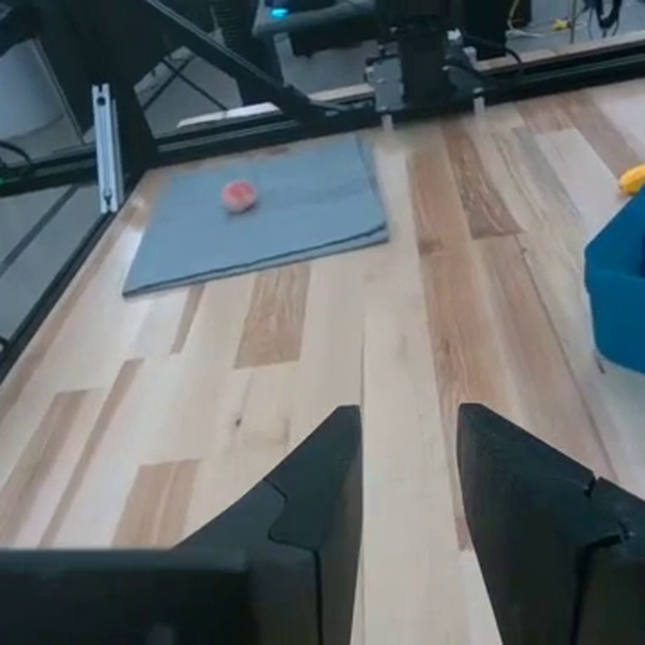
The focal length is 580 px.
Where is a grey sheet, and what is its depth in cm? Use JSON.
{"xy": [314, 217], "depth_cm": 53.1}
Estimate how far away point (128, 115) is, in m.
0.683
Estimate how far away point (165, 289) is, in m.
0.491
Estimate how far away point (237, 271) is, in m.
0.486
